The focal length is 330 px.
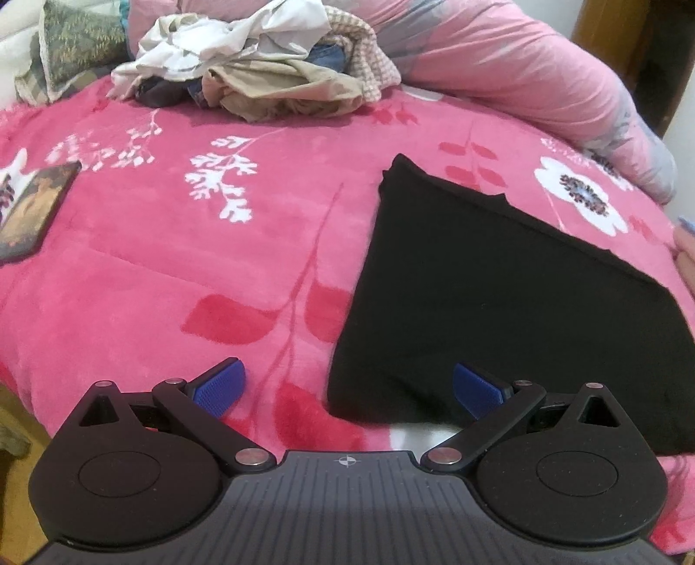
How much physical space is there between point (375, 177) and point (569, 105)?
649 mm

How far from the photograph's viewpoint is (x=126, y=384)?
0.12 metres

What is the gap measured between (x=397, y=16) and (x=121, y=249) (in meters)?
0.63

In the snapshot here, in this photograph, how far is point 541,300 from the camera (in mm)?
248

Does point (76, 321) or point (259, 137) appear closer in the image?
point (76, 321)

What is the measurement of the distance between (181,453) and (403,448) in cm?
12.3

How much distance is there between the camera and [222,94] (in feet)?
1.21

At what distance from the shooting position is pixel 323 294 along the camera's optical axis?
214mm

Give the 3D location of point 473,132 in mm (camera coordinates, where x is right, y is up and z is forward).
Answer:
(231, 284, 526)

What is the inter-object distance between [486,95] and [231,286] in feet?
2.40

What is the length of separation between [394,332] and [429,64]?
0.65 m

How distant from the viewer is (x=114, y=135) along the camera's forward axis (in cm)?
31.7

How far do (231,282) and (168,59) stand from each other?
42.5 centimetres

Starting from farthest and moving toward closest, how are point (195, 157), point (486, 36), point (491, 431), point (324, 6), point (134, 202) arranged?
point (486, 36)
point (324, 6)
point (195, 157)
point (134, 202)
point (491, 431)

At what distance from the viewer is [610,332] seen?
0.787 feet

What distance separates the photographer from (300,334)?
18.9cm

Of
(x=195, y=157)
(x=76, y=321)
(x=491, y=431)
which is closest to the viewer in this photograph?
(x=491, y=431)

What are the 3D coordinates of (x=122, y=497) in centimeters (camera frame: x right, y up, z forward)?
(-4.2, -3.9, 4.0)

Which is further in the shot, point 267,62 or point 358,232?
point 267,62

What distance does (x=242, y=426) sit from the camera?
5.46 inches

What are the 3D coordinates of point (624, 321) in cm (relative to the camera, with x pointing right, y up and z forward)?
(29.2, -3.8, 25.3)

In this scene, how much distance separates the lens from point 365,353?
0.582 feet
